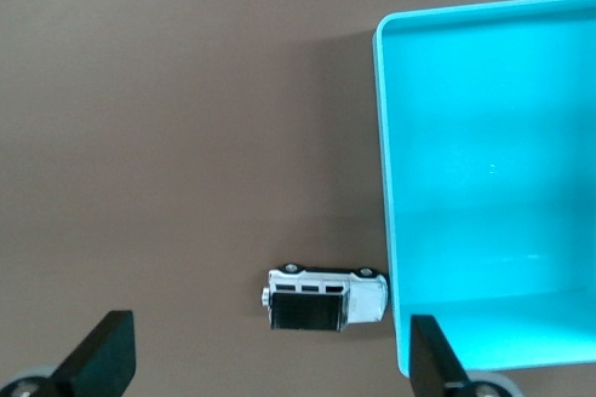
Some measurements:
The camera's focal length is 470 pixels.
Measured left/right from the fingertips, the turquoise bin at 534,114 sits 9.5in to the right.
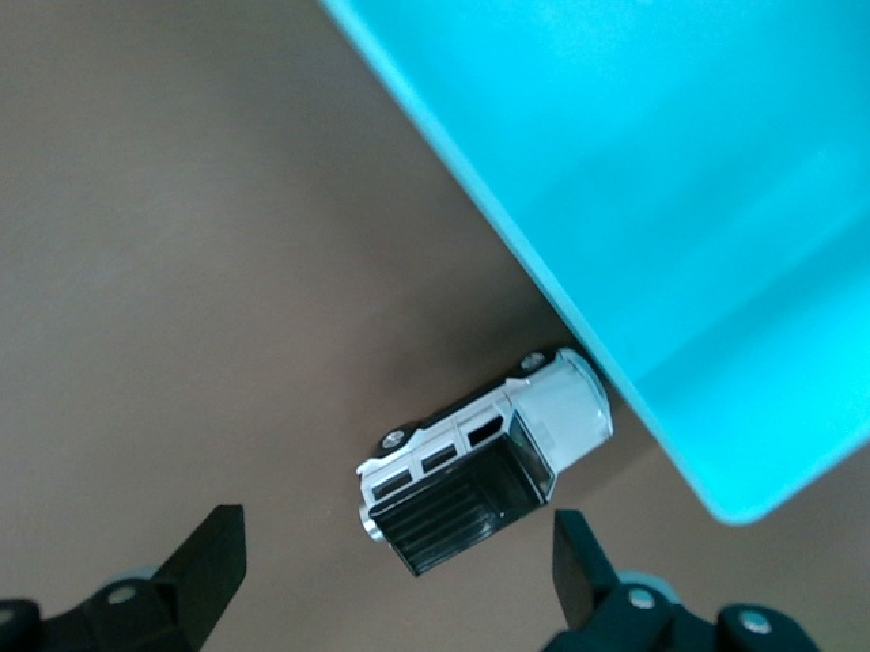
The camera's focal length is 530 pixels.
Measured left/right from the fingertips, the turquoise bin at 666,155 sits 4.8in to the right.
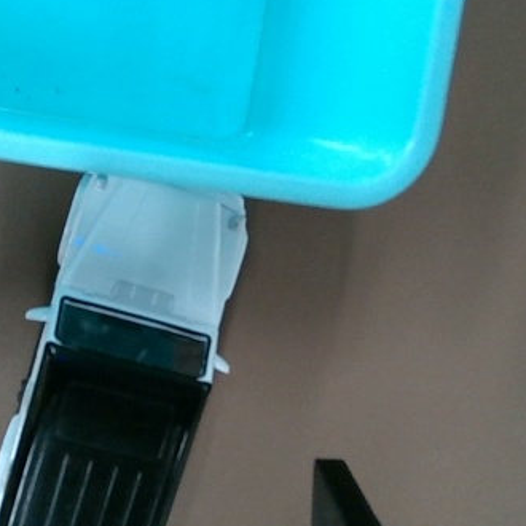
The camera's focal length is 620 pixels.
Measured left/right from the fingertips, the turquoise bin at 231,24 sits 1.1in to the right.
